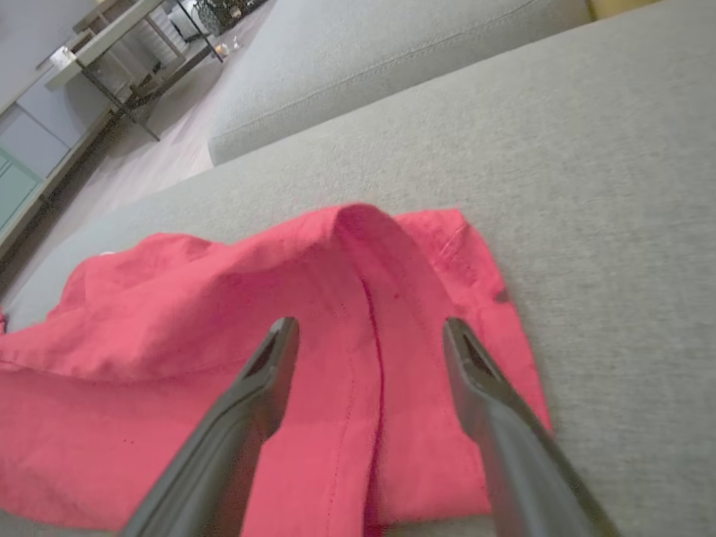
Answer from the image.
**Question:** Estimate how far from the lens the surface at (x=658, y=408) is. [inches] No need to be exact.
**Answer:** From the lens, the surface at (x=658, y=408) is about 4 inches away.

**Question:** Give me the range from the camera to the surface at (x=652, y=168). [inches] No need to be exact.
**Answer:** Relative to the camera, the surface at (x=652, y=168) sits at a depth of 6 inches.

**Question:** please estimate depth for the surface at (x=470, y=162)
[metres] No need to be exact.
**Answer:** The surface at (x=470, y=162) is at a depth of 0.21 metres.

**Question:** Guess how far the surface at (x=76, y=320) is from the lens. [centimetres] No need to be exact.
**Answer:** The depth of the surface at (x=76, y=320) is 20 centimetres.

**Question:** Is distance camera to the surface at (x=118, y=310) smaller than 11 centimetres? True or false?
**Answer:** false

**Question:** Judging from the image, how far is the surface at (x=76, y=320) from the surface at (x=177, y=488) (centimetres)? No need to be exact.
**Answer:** A straight line from the surface at (x=76, y=320) to the surface at (x=177, y=488) would be 18 centimetres long.

